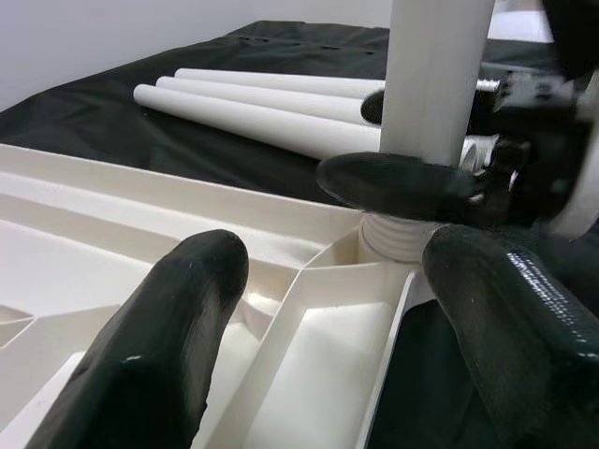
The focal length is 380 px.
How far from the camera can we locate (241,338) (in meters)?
0.20

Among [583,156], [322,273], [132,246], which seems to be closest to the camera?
[583,156]

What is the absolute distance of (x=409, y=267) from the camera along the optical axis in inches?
7.00

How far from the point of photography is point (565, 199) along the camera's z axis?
13.9 centimetres

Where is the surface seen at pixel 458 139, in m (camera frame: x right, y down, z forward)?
(0.056, -0.030, 0.144)

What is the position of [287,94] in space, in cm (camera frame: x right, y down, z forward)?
(-2.0, -12.7, 38.6)

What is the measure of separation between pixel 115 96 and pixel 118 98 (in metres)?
0.01

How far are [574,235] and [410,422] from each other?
101 mm

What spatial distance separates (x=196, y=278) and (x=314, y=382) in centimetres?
11.0

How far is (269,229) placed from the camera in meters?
0.24

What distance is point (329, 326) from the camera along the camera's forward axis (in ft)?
0.60

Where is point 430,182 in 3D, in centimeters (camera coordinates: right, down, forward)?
(4.4, -1.4, 13.7)

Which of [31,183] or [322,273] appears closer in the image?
[322,273]

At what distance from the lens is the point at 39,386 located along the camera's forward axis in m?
0.18

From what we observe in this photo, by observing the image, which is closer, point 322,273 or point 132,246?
point 322,273

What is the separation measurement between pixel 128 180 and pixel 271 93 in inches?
7.05

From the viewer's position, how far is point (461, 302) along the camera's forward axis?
82 millimetres

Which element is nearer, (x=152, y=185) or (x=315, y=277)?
(x=315, y=277)

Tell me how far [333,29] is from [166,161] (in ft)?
2.05

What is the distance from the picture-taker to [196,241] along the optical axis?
0.09 metres

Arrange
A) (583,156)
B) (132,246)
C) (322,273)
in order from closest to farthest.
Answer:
1. (583,156)
2. (322,273)
3. (132,246)

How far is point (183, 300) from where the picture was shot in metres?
0.07

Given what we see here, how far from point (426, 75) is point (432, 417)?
141 mm
